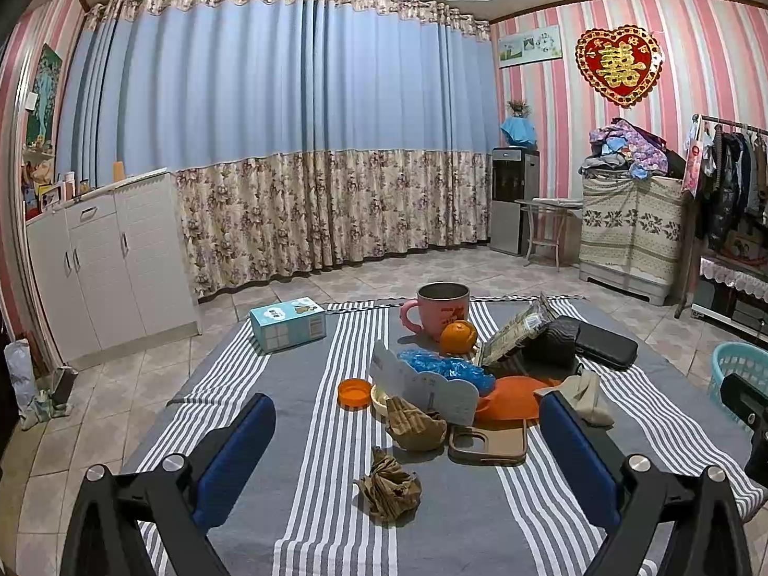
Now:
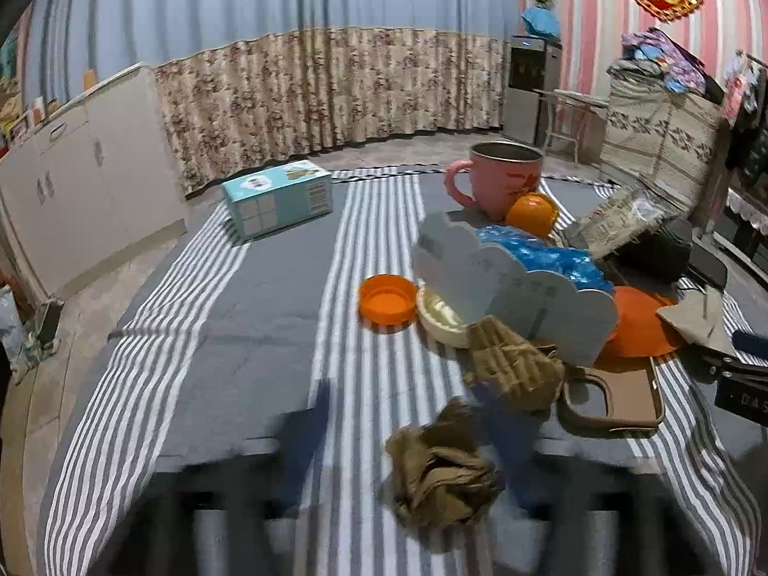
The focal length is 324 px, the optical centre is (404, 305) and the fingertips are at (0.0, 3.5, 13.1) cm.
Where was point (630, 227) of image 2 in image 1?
[517, 337]
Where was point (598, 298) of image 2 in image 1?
[462, 384]
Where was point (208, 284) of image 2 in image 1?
[245, 378]
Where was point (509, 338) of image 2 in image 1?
[407, 406]
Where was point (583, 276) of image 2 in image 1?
[458, 373]
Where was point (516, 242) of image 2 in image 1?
[416, 358]
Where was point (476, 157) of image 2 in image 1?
[420, 299]
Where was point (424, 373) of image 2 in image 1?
[371, 431]
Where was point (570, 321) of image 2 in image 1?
[446, 398]
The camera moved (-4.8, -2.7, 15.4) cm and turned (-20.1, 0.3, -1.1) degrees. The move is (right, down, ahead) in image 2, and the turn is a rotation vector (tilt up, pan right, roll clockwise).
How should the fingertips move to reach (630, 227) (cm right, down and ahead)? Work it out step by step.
In image 1: (517, 337)
Lens distortion: too large to triangulate
Depth ≈ 20.8 cm
Right of the camera ≈ 18.1 cm
Down from the camera ≈ -6.3 cm
Offset = (right, down, depth) - fingertips = (18.1, -6.3, 20.8) - (0.0, 3.5, 13.1) = (18.1, -9.8, 7.7) cm
Would closing now pinch that exact spot? no
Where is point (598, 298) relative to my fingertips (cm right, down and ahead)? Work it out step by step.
In image 1: (462, 384)
Lens distortion: too large to triangulate
Depth ≈ 14.3 cm
Right of the camera ≈ 9.9 cm
Down from the camera ≈ -0.4 cm
Offset = (right, down, depth) - fingertips = (9.9, -0.4, 14.3) - (0.0, 3.5, 13.1) = (9.9, -3.9, 1.2) cm
Would closing now pinch that exact spot? no
